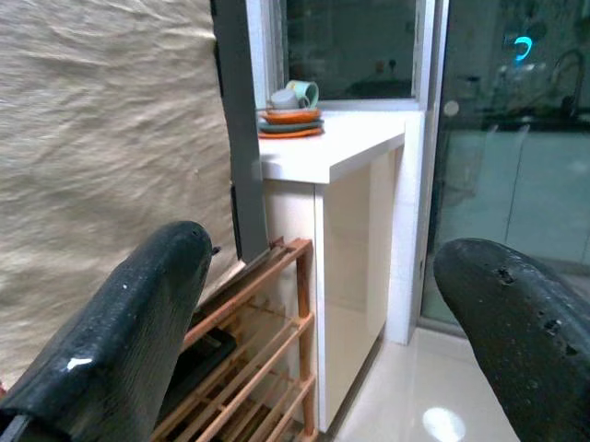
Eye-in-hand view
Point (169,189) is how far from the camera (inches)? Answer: 17.6 inches.
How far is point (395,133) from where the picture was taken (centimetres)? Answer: 95.5 centimetres.
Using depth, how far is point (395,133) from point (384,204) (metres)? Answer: 0.193 metres.
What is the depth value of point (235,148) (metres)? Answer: 0.540 metres.
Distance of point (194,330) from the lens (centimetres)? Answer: 49.6 centimetres.
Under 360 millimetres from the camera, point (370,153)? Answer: No.
